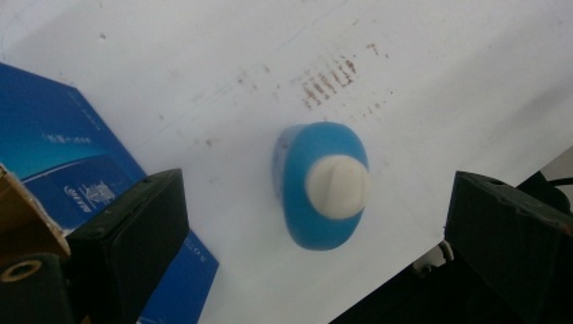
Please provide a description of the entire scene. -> The camera looks down on a white surface marked with brownish stains, where a rounded blue item with a white top stands between two black gripper fingers. Blue printed packaging lies at the left, partly behind one of the fingers. A dark area is visible beyond the surface at the lower right.
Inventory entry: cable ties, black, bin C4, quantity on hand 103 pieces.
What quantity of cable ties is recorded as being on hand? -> The recorded quantity on hand is 103 pieces.
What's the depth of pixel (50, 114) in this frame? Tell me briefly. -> It's roughly 23.0 cm from the lens.
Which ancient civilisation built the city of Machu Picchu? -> Machu Picchu was built by the Inca civilisation.
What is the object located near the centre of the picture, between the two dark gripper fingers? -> It appears to be a blue bottle with a white cap, seen from above.
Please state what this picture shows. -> The picture shows a gripper's view looking down at a white surface, on which a blue object with a white top stands near some blue printed packaging.
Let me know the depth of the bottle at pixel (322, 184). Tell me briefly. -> Roughly 14.4 cm from the viewpoint.
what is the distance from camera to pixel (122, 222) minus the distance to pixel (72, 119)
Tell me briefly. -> Looks like -18.8 cm.
